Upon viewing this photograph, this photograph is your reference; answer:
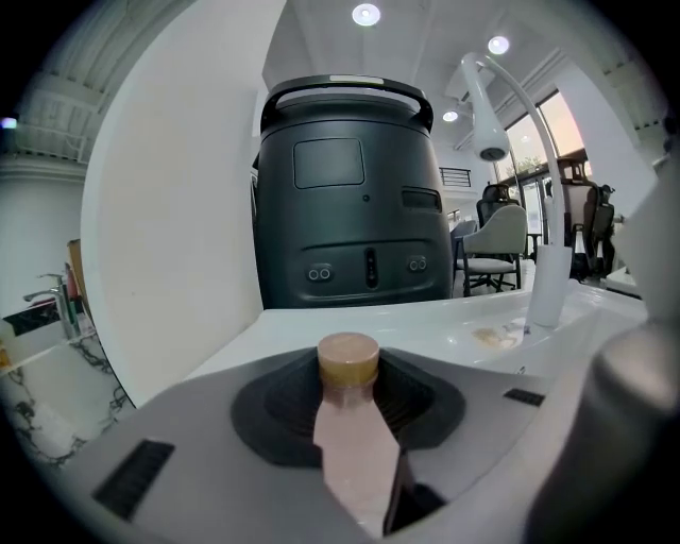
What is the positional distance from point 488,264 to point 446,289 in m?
0.809

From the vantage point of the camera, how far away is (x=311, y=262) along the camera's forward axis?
34.3cm

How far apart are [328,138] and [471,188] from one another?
6.981 m

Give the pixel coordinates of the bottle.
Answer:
[350, 426]

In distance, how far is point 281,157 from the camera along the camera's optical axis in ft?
1.053

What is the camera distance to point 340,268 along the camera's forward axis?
34.7cm

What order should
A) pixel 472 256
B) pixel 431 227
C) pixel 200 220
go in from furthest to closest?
1. pixel 472 256
2. pixel 431 227
3. pixel 200 220

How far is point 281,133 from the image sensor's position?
12.37 inches

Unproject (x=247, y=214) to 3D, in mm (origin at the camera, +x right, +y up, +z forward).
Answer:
(-170, 100, 252)

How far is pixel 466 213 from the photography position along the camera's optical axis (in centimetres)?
508.5

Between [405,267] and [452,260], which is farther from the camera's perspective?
[452,260]

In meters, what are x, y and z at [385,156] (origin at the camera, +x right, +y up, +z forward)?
(0.100, 0.269, 0.328)

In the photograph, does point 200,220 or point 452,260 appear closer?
point 200,220

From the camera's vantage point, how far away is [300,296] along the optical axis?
350 mm

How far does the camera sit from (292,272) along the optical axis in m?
0.346

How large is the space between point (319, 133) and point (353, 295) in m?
0.393

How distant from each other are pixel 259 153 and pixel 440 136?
681.6 centimetres

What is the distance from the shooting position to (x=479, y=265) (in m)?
0.861
